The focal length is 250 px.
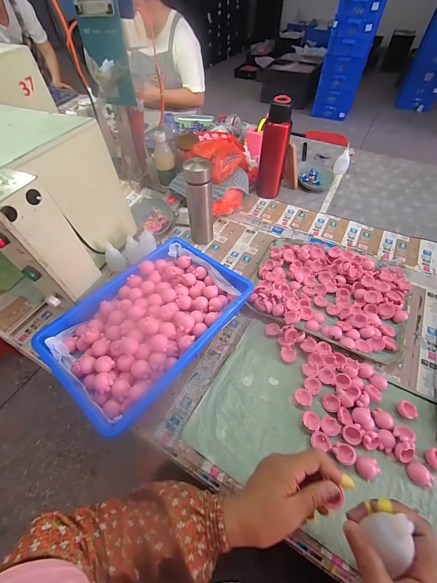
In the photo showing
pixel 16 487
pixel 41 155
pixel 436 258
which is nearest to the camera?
pixel 41 155

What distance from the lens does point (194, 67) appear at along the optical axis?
3.883ft

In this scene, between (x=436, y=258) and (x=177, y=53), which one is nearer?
(x=436, y=258)

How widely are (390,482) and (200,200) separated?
2.107 ft

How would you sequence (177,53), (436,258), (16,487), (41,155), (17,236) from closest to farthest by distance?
(17,236) → (41,155) → (436,258) → (16,487) → (177,53)

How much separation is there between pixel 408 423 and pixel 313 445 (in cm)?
17.4

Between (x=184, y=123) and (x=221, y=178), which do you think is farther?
(x=184, y=123)

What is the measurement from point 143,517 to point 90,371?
233mm

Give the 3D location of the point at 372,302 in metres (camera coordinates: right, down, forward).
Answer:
(0.337, 0.025, 0.550)

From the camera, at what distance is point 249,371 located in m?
0.49

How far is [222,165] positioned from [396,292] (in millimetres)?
544

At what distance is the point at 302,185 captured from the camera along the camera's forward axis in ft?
2.84

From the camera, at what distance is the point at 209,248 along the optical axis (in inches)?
27.76

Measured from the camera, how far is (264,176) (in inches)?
31.17

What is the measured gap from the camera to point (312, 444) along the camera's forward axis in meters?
0.41

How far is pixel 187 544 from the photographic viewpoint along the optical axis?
0.27 meters

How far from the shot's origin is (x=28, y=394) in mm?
1179

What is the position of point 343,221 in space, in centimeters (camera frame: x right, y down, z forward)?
(37.5, -21.1, 75.4)

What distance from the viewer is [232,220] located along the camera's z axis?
2.540 feet

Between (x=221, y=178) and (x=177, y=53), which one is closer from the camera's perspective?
(x=221, y=178)

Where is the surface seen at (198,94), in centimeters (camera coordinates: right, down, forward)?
(-10.2, -98.3, 125.4)

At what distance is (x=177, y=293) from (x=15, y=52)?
1254mm

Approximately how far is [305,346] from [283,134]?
56.9cm
